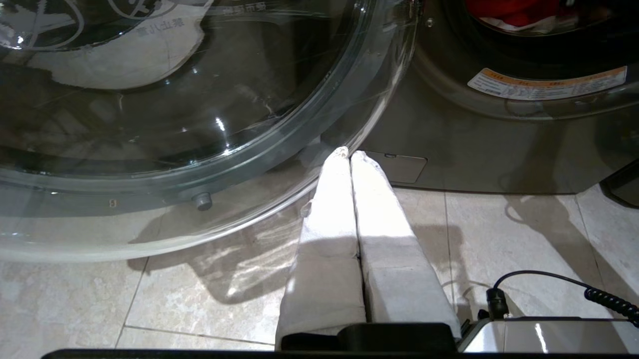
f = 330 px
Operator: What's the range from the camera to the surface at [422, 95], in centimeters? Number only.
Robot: 54.1
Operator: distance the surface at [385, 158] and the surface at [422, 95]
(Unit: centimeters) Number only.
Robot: 18.9
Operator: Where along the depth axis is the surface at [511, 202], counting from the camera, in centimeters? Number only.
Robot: 79.9
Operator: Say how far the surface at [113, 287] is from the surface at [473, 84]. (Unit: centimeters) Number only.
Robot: 82.2
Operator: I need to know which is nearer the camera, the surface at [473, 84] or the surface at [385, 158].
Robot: surface at [473, 84]
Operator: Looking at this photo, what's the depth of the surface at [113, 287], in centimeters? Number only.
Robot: 70.2
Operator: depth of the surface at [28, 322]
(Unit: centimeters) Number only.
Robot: 67.0
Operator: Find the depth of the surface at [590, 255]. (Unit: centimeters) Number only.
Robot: 73.0
